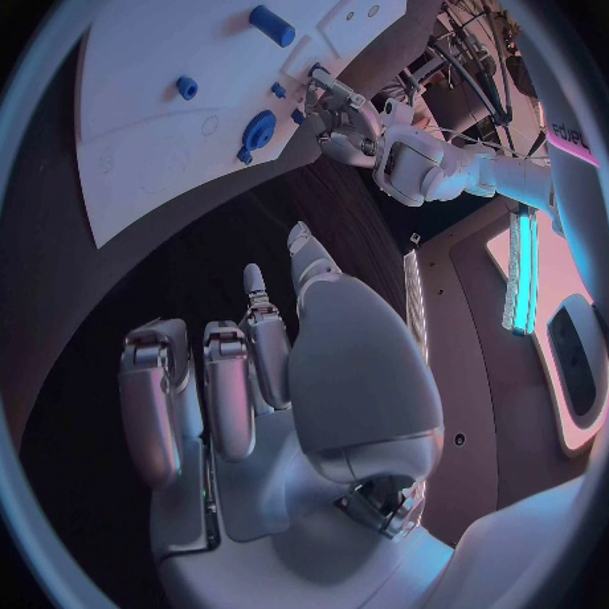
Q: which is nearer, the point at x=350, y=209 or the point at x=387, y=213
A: the point at x=350, y=209
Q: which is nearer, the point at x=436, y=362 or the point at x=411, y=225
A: the point at x=436, y=362
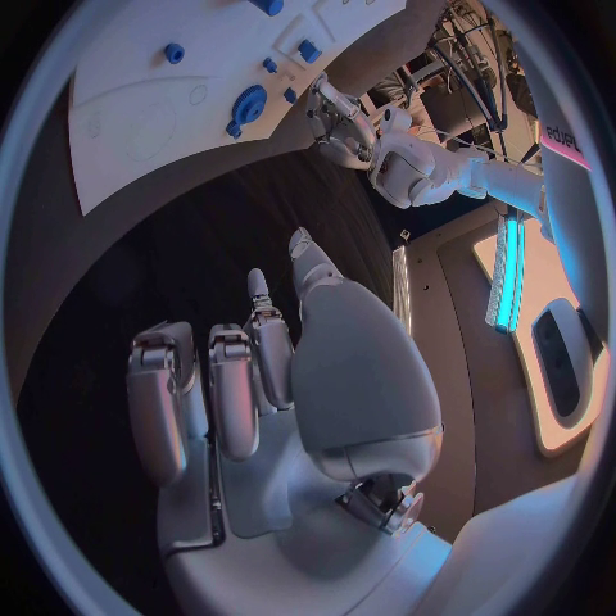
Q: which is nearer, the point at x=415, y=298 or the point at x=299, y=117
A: the point at x=299, y=117
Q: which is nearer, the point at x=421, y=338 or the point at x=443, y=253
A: the point at x=421, y=338
